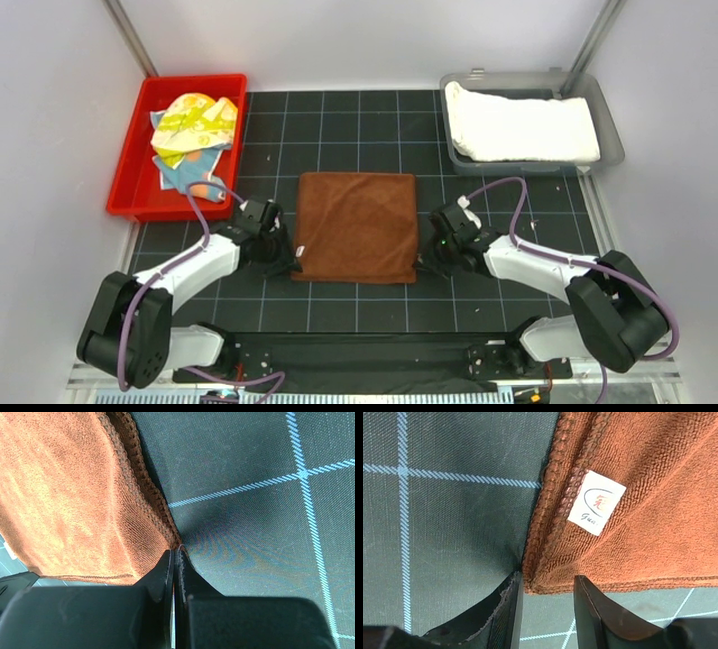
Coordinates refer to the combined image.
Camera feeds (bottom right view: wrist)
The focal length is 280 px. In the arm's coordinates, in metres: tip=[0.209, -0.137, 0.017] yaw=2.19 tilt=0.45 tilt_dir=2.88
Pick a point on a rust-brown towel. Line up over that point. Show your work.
Rust-brown towel: at (667, 481)
Where the gripper would land: (547, 578)
Error right in the image ≈ 0.058 m
Error up in the image ≈ 0.051 m
Image right, in the arm's axes = (cos(yaw), sin(yaw)) = (cos(2.19), sin(2.19)) = (-0.580, 0.814)
Image up, in the arm's axes = (-sin(yaw), cos(yaw)) = (-0.814, -0.580)
Move = error right × image right + error up × image up = 0.058 × (-0.580, 0.814) + 0.051 × (-0.814, -0.580) = (-0.075, 0.018) m
New position = tip + move = (0.209, -0.137) + (-0.075, 0.018) = (0.134, -0.119) m
Distance to move = √((-0.075)² + 0.018²) = 0.077 m
Lined up before the move (within 0.02 m)? 0.077 ≥ 0.02, so no
